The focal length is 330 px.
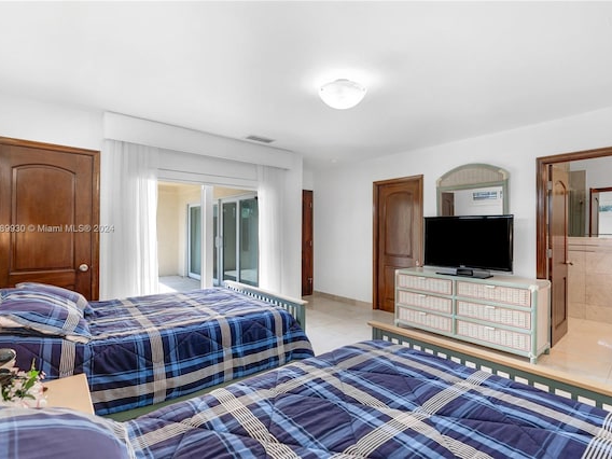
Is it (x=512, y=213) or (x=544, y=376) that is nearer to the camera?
(x=544, y=376)

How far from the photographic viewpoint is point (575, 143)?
3096 mm

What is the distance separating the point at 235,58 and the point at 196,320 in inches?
69.9

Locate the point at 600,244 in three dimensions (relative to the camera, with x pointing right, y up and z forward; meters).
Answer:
(4.06, -0.20, 4.33)

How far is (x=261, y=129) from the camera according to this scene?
3.75 m

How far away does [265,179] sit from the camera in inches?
178

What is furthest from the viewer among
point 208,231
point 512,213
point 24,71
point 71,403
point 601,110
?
point 208,231

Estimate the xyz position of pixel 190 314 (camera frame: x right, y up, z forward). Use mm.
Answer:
(-844, -620, 2451)

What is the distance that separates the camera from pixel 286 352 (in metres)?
2.45

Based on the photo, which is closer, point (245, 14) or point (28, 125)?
point (245, 14)

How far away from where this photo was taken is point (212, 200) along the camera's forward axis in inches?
171

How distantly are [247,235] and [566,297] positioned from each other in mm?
4167

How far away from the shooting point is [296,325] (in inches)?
102

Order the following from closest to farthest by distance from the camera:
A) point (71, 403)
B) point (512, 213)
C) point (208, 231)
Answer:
point (71, 403)
point (512, 213)
point (208, 231)

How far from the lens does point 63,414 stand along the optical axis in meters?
0.72

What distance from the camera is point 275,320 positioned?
2.48 m

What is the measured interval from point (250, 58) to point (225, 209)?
110 inches

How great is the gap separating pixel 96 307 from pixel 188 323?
3.15ft

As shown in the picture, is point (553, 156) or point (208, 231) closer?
point (553, 156)

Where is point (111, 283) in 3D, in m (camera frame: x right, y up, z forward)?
(-1.90, -0.53, 3.32)

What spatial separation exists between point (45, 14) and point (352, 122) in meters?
2.48

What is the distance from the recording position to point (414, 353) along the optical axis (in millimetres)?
1642

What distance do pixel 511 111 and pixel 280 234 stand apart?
3.06m
